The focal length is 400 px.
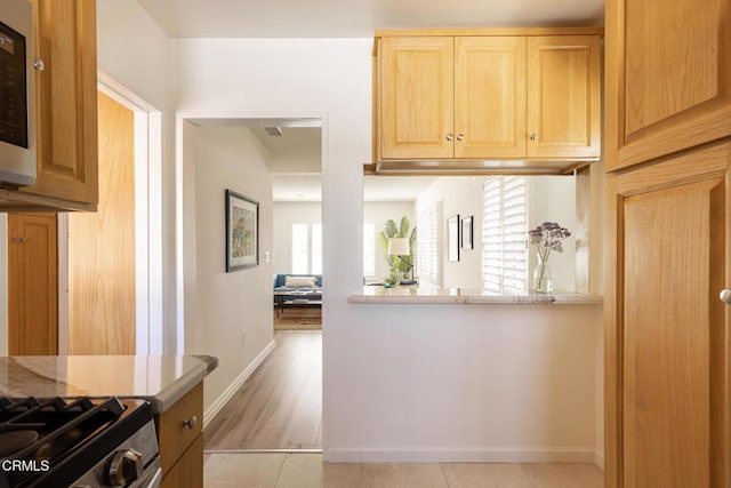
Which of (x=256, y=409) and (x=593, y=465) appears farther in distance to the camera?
(x=256, y=409)

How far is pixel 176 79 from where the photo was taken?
2.38m

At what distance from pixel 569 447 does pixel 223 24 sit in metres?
3.12

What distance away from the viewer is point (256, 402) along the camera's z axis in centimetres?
331

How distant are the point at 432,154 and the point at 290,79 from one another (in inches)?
38.4

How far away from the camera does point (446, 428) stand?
2357mm

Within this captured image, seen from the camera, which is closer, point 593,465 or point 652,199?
point 652,199

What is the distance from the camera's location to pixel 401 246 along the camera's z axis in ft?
20.2

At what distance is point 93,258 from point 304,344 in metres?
3.43

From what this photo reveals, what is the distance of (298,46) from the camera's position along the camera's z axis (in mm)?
2373

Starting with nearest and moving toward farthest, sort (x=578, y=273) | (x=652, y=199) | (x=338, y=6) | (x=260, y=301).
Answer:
(x=652, y=199), (x=338, y=6), (x=578, y=273), (x=260, y=301)

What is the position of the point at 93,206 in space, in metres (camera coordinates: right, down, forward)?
(-0.81, -0.11, 1.20)

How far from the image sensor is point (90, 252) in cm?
231

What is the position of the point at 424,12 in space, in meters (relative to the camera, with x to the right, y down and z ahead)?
(0.31, -1.21, 2.10)

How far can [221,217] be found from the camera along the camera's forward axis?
3.30 m

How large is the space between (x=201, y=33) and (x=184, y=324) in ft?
5.56

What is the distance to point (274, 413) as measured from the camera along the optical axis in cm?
312

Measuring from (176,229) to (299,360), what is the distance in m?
2.67

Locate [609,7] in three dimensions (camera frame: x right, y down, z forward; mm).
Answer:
(730, -708, 1202)

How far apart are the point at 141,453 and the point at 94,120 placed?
940 mm

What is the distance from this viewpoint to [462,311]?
2.36m

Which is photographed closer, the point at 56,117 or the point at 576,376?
the point at 56,117

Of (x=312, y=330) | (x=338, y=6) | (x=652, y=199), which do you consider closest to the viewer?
(x=652, y=199)
